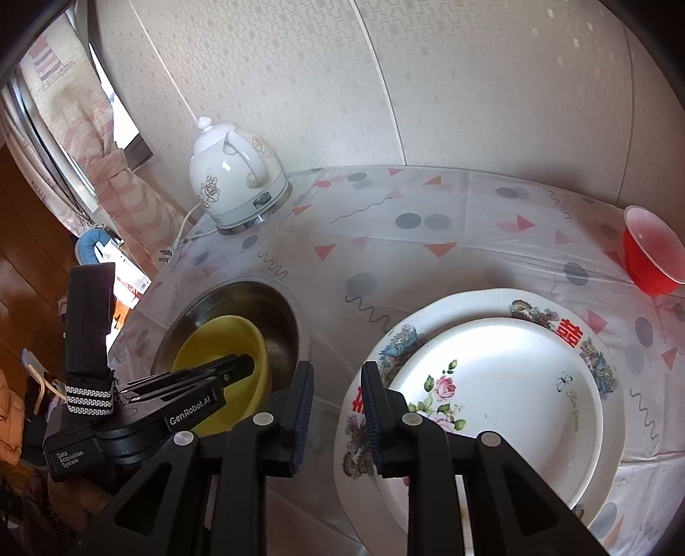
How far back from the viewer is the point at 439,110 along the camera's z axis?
280 millimetres

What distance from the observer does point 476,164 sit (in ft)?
1.068

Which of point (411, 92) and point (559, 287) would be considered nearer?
point (559, 287)

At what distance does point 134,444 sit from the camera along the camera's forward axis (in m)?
0.080

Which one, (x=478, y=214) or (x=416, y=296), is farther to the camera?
(x=478, y=214)

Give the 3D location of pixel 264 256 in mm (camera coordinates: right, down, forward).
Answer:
(-97, -56, 337)

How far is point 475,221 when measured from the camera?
26.1cm

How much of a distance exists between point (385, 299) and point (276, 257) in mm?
161

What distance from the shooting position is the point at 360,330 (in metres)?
0.228

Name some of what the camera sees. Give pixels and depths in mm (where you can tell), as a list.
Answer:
- red bowl (651, 252)
- small white rose plate (505, 385): 148 mm
- white electric kettle (233, 180): 339 mm
- larger patterned plate (557, 312): 139 mm
- yellow bowl (231, 338): 228 mm
- steel bowl (283, 312): 212 mm

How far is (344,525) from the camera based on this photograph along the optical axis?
0.134 m

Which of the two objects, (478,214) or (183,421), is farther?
(478,214)

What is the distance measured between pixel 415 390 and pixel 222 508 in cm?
14.4

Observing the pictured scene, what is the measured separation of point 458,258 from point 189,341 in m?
0.279

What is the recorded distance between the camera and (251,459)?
60mm

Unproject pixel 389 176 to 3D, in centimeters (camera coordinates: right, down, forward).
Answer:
(8.0, -18.8, 36.7)

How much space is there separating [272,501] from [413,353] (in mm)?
160

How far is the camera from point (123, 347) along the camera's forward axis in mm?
342
